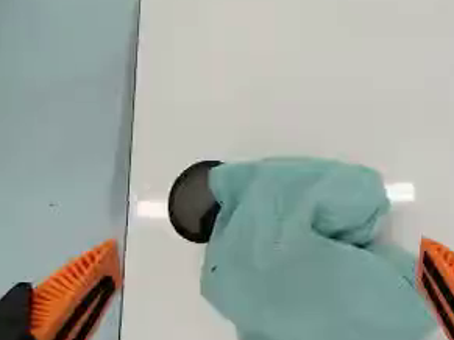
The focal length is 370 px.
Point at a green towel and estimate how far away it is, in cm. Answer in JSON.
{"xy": [314, 295], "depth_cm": 27.8}
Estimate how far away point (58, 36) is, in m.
1.62
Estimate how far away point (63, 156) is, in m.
1.41
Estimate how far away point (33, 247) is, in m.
1.32
